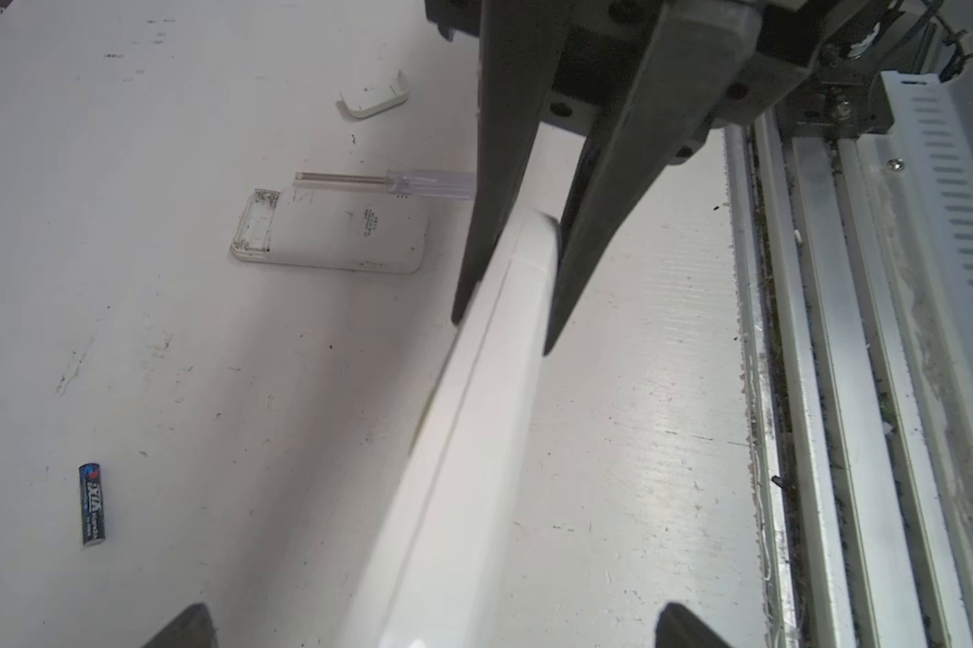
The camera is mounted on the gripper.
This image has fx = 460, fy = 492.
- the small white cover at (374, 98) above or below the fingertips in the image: above
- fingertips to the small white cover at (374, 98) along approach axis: 374 mm
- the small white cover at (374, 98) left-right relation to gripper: left
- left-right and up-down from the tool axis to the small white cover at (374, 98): left: 38 mm / up: 97 mm
